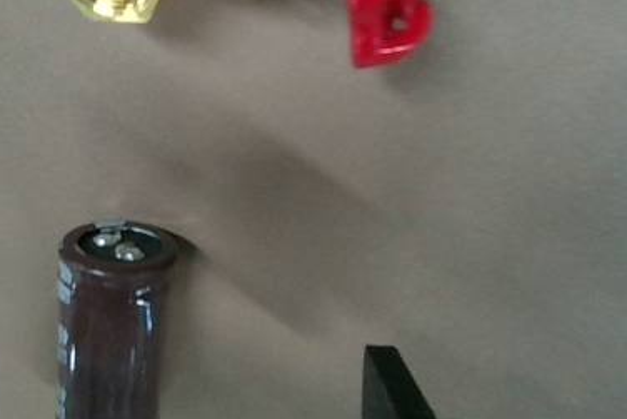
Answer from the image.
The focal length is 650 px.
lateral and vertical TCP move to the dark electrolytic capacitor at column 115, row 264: Left by 15mm and up by 32mm.
